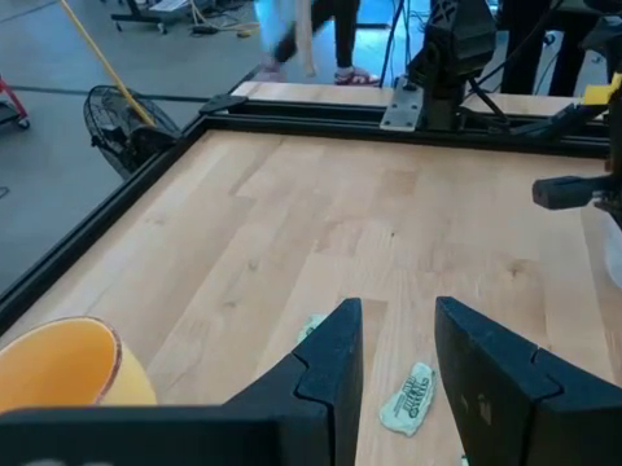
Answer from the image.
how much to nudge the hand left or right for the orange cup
20.1 cm to the left, approximately.
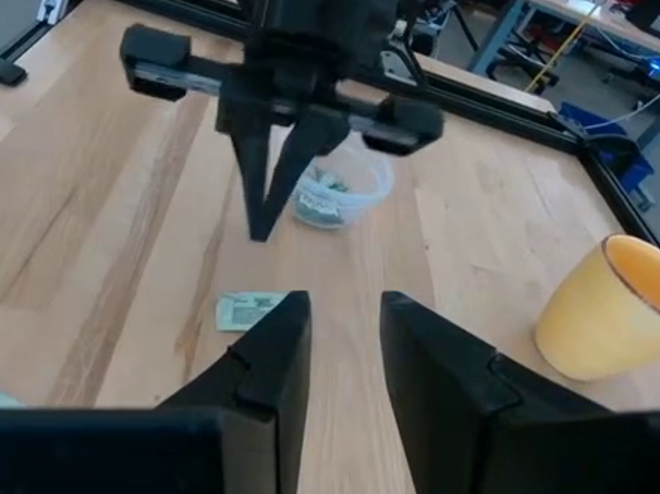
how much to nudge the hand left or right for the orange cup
21.9 cm to the right, approximately.
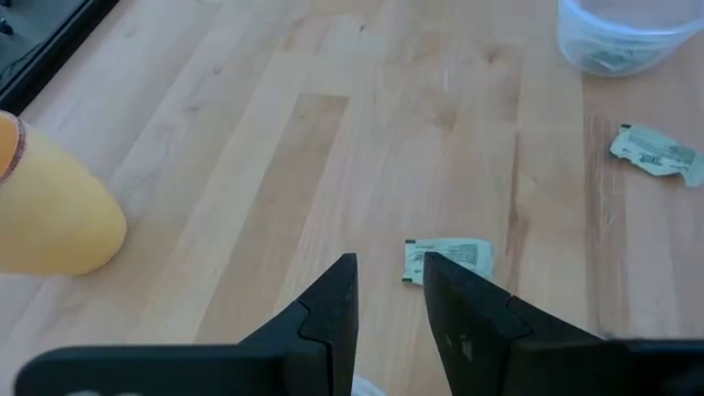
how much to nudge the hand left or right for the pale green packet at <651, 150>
19.5 cm to the right, approximately.
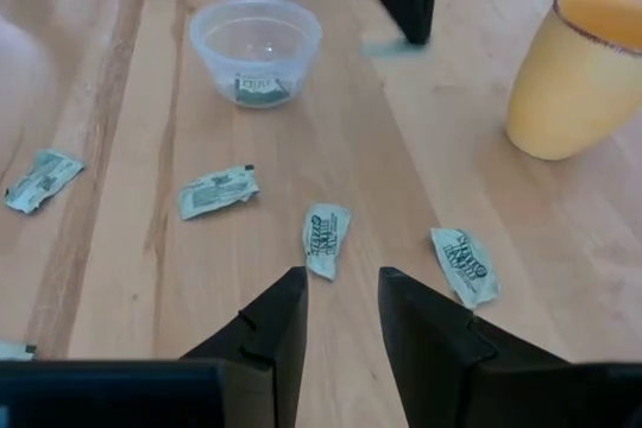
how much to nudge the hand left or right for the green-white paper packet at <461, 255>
9.2 cm to the right, approximately.
